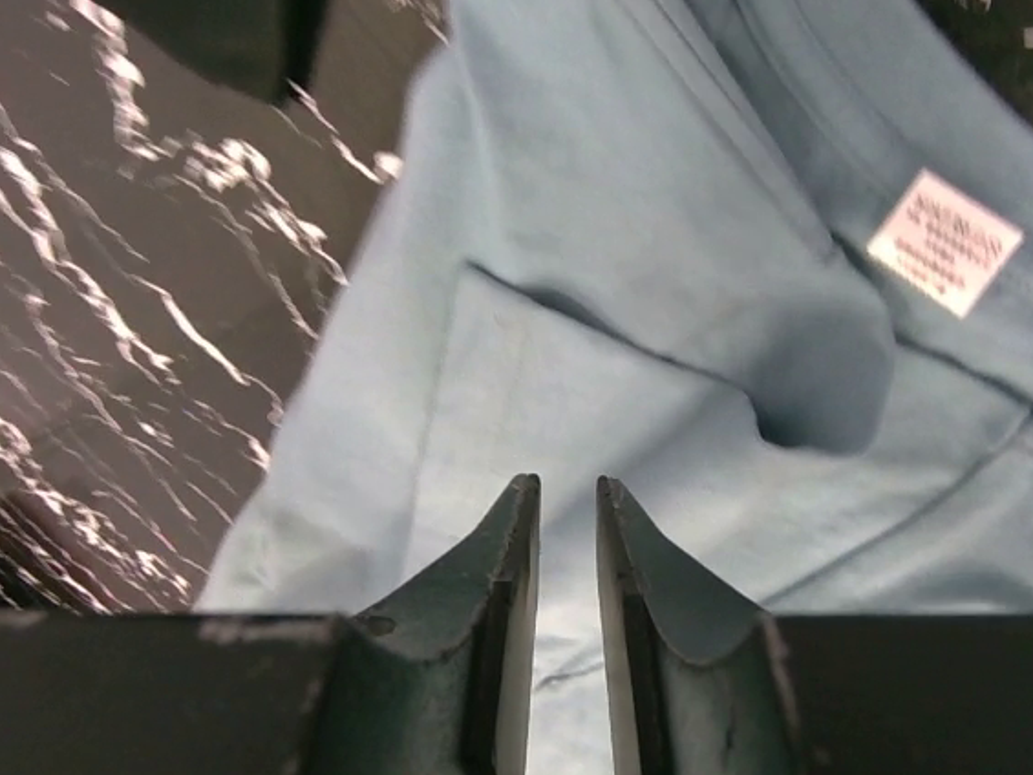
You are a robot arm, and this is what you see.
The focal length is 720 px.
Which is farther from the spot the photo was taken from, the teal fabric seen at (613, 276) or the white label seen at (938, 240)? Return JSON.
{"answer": "teal fabric"}
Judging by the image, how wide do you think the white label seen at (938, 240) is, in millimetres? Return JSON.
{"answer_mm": 25}
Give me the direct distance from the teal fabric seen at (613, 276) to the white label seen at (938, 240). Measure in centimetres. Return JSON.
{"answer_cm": 7.9}
